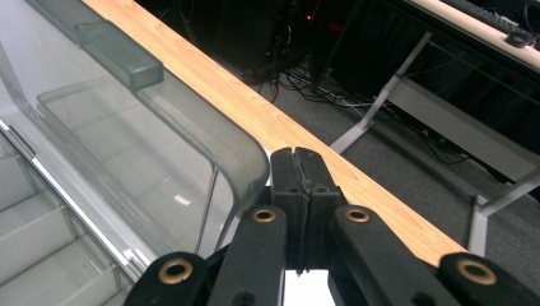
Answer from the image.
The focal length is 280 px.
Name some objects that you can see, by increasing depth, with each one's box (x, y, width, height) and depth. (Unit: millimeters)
black computer mouse: [506, 32, 28, 16]; 835 mm
black keyboard: [441, 0, 93, 37]; 1018 mm
desk with metal legs: [331, 0, 209, 255]; 1281 mm
black cable: [383, 108, 87, 56]; 1802 mm

